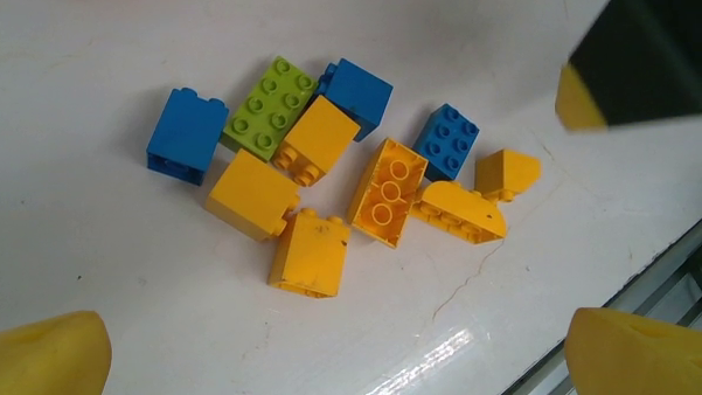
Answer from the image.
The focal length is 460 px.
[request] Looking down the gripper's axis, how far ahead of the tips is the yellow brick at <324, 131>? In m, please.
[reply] Estimated 0.180 m.
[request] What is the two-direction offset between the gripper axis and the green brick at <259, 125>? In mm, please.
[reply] It's 43 mm left and 25 mm down.
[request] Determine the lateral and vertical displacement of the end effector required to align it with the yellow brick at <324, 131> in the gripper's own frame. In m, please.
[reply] Go 0.006 m left and 0.027 m down.
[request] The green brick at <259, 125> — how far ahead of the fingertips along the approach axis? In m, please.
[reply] 0.182 m in the pointing direction.
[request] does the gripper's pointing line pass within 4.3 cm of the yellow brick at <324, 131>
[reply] Yes
